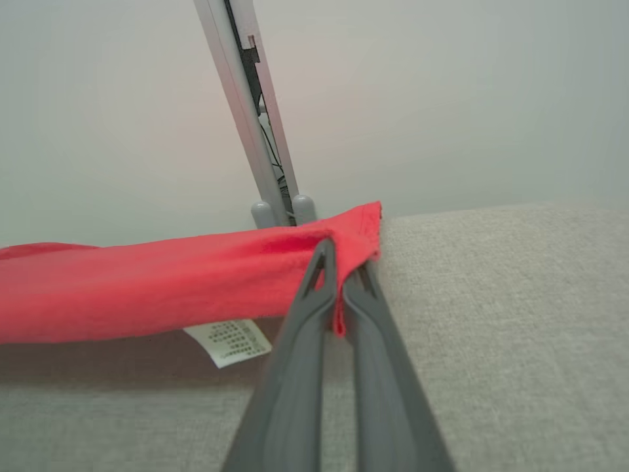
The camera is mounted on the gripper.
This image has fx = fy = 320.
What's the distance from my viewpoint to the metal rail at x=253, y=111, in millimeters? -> 521 mm
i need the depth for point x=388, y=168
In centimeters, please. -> 54.7 cm
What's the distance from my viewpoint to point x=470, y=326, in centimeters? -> 17.6 cm
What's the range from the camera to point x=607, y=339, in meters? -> 0.152 m
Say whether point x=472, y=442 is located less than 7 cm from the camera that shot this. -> no
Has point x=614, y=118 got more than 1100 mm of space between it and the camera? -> no
